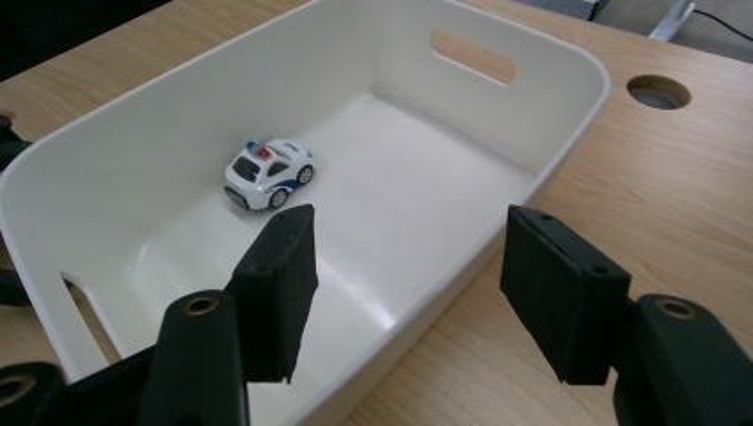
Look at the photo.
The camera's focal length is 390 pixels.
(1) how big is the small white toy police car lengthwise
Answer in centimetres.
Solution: 6.2
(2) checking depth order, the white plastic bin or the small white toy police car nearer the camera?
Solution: small white toy police car
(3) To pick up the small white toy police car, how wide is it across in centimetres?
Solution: 4.2
